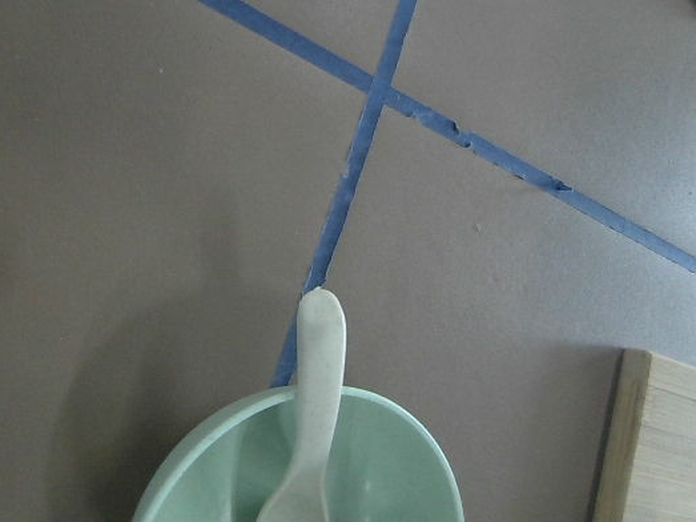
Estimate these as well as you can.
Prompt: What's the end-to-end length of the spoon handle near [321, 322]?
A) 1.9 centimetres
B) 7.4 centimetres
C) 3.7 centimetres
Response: B) 7.4 centimetres

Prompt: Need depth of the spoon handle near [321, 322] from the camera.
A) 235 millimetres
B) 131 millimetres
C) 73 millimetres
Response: A) 235 millimetres

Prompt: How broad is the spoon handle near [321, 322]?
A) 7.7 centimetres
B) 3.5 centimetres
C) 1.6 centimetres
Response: C) 1.6 centimetres

